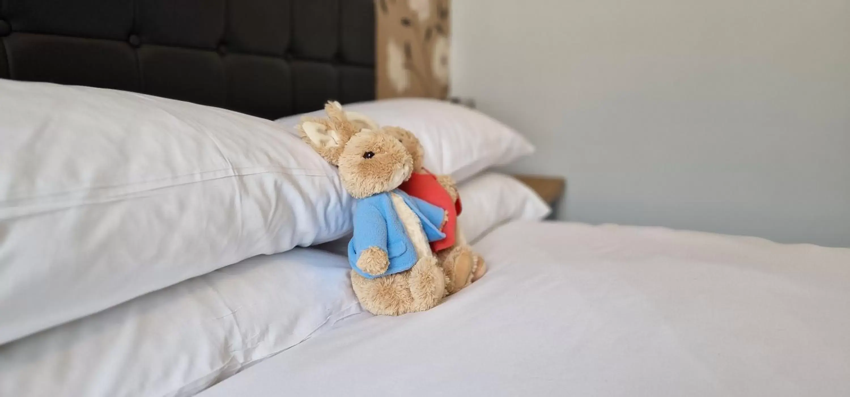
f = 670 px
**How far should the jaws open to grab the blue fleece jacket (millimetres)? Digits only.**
109

